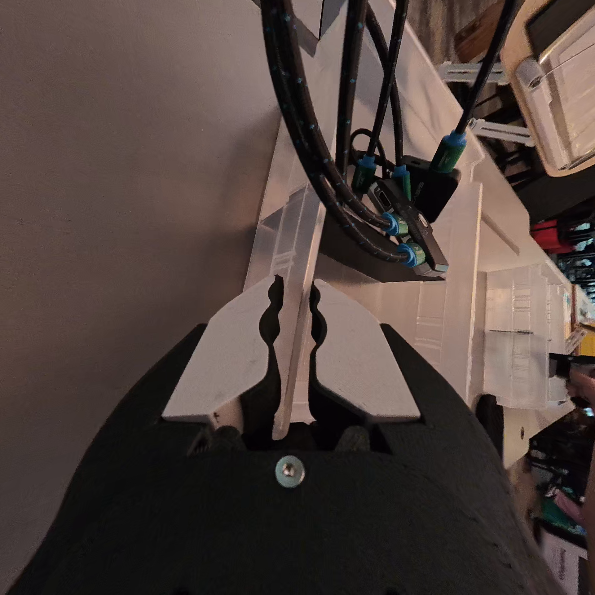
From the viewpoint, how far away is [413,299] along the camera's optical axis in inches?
12.04

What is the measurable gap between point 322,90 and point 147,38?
124 millimetres

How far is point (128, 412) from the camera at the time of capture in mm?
64

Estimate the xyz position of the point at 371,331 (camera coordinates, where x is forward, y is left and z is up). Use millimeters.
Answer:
(90, -27, -12)

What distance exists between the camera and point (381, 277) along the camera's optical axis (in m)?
0.28

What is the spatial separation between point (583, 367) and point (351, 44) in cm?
79.2

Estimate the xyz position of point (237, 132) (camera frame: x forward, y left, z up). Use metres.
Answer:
(0.209, 0.050, 0.138)

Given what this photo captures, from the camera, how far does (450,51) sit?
221.1 cm

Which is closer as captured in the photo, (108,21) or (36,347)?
(36,347)

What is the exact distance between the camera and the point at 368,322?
0.10 meters

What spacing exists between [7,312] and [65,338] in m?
0.03

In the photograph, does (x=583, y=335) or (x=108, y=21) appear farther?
(x=583, y=335)

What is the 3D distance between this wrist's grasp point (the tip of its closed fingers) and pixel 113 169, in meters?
0.14

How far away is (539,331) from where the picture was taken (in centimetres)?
48.2

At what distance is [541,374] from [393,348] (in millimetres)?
590

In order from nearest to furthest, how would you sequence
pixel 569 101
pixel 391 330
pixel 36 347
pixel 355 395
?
pixel 355 395
pixel 391 330
pixel 36 347
pixel 569 101

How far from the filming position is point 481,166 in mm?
571

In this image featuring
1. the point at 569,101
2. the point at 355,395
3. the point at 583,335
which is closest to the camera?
the point at 355,395

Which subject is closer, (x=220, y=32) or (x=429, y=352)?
(x=220, y=32)

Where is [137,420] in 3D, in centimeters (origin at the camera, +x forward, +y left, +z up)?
(6.3, 4.0, -3.1)

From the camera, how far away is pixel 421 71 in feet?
0.80

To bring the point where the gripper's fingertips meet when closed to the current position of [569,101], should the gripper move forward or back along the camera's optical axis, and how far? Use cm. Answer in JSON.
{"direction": "forward", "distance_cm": 15.6}

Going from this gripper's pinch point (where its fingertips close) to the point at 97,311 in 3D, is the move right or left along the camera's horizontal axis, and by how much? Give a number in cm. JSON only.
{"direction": "left", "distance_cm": 12.0}

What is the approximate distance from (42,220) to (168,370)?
0.13m

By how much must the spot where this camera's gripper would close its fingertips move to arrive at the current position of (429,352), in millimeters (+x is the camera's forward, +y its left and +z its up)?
(127, -144, -69)

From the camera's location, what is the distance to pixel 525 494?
314.0 centimetres

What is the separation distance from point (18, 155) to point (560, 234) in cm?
532.1
